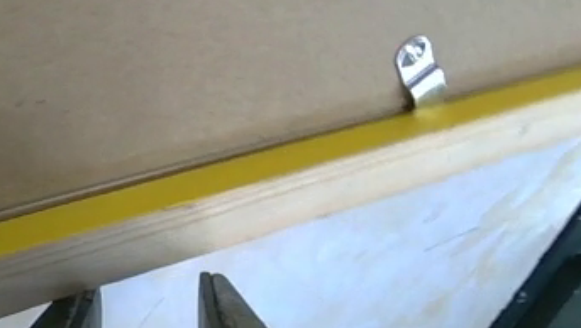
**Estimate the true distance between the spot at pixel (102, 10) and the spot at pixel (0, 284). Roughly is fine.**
roughly 5 cm

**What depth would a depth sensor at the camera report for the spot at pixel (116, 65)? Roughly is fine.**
roughly 12 cm

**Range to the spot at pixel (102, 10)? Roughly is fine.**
roughly 11 cm

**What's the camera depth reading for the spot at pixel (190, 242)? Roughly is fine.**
roughly 14 cm

